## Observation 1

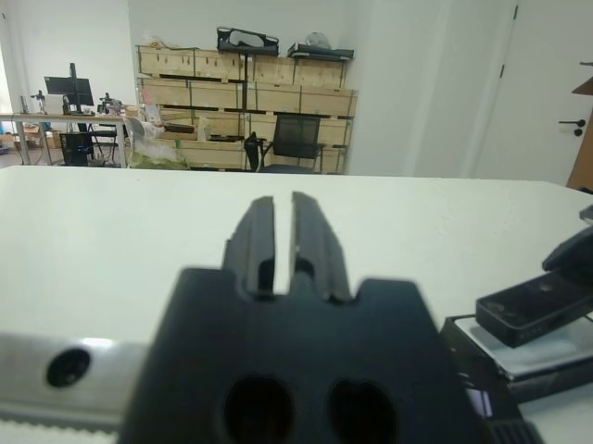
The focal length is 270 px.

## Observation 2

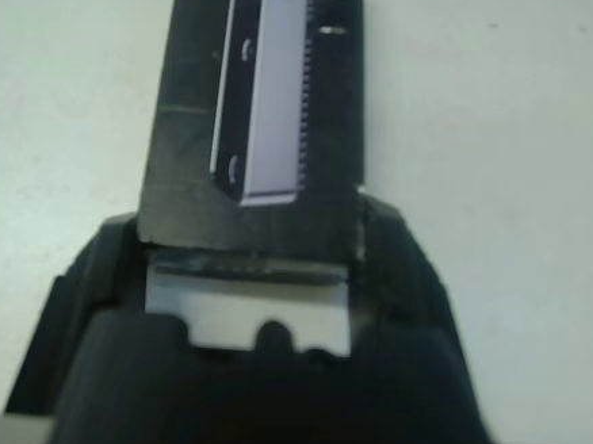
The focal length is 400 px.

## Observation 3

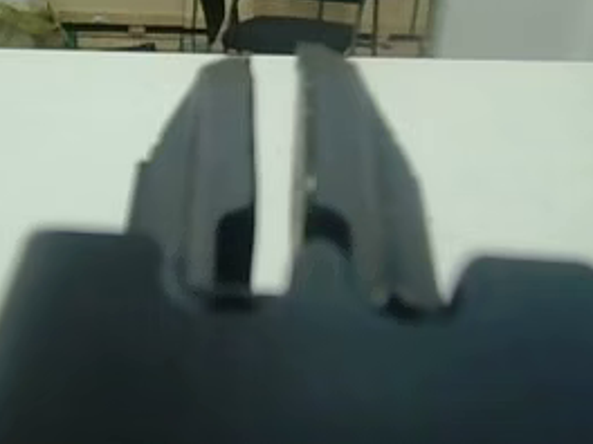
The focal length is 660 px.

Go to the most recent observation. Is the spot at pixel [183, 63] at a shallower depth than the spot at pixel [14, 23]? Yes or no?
Yes

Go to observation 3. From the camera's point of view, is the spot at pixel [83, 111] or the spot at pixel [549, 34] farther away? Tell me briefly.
Probably the spot at pixel [549, 34].

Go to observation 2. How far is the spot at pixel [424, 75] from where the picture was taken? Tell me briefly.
That's 0.15m.

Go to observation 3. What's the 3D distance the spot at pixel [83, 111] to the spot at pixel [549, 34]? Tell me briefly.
Roughly 2.39m in a straight line.

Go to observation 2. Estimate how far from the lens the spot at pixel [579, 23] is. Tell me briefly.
I'd say 0.16m.

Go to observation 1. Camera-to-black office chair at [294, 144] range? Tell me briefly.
The depth is 2.41m.

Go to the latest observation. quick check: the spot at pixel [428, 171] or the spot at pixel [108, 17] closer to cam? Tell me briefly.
The spot at pixel [428, 171] is closest.

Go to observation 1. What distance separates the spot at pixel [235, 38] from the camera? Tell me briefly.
About 2.30m from the camera.

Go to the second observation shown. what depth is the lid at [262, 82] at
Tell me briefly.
Depth: 0.10m.

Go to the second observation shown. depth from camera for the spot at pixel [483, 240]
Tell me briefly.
It's about 0.13m away.

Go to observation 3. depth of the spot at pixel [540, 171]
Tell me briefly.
It's 0.43m away.

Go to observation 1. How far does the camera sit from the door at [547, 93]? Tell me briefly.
1.84m.

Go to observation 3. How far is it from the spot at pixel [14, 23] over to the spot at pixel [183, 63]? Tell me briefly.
Close to 1.83m.

